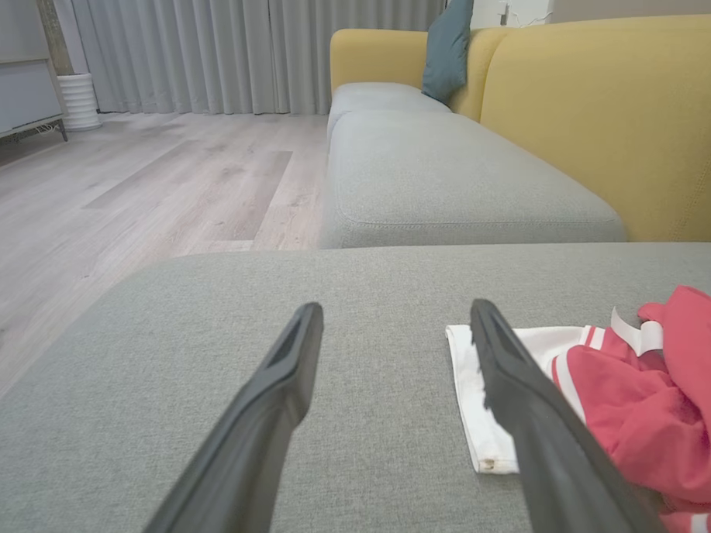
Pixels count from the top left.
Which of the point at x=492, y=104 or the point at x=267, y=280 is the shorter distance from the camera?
point at x=267, y=280
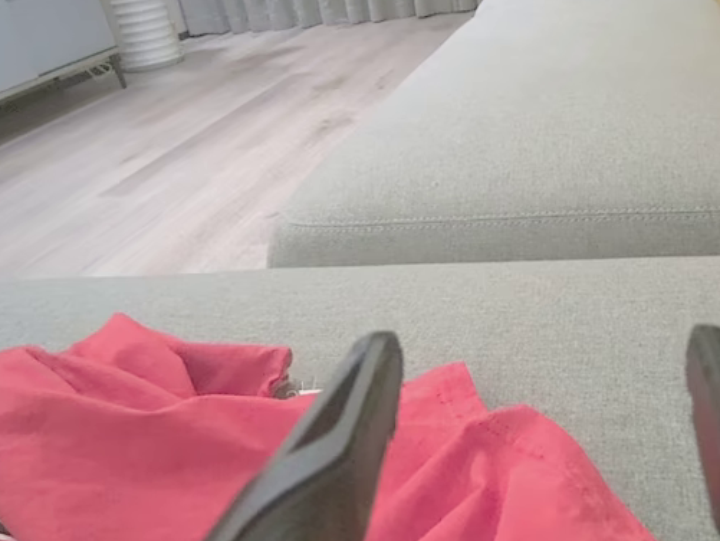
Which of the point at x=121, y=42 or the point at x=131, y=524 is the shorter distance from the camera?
point at x=131, y=524
